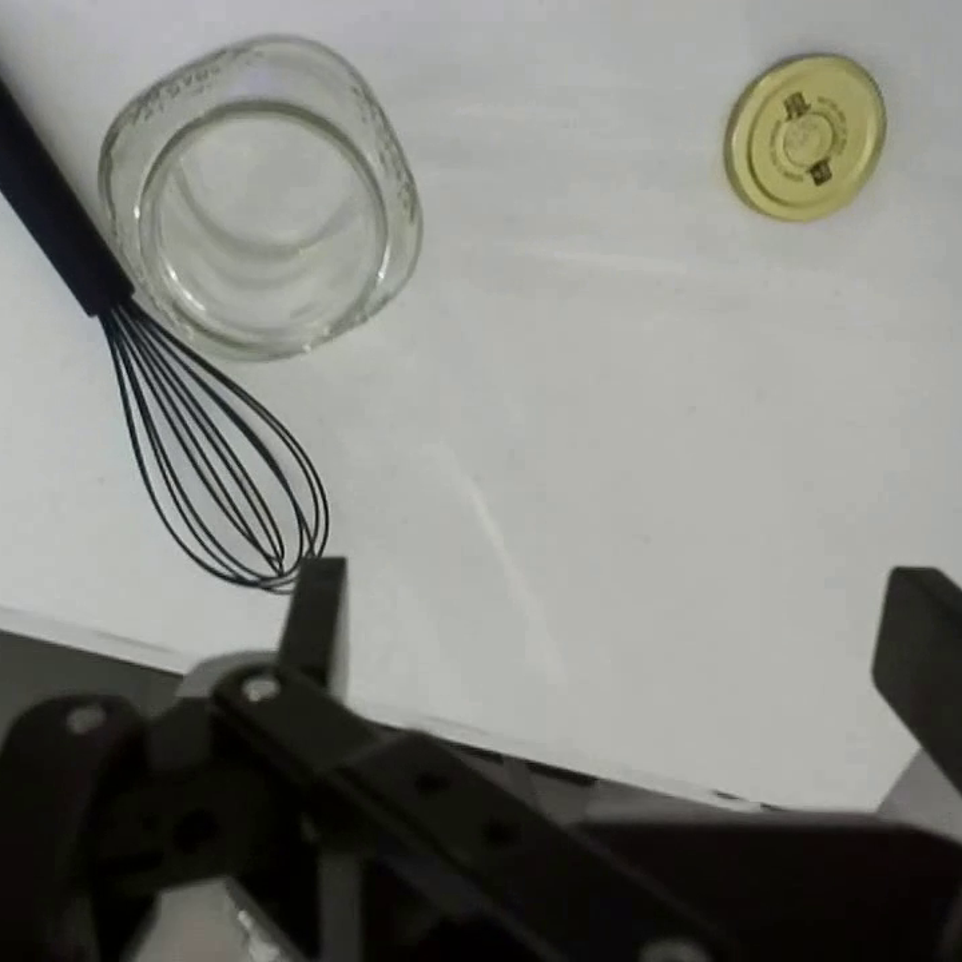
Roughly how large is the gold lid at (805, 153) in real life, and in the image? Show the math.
True size ≈ 6.3 cm
Edge pixels: (805, 56), (805, 219)
Size in pixels = 219 − 56 = 163 px
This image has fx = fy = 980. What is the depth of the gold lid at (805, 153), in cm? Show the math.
Depth = focal length × true size / size in pixels = 980 × 6.3 / 163 = 37.9 cm
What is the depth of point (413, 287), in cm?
41.4
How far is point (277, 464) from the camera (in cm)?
43.8
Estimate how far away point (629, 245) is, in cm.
41.8
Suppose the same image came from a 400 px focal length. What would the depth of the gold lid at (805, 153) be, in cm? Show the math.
Depth = focal length × true size / size in pixels = 400 × 6.3 / 163 = 15.5 cm
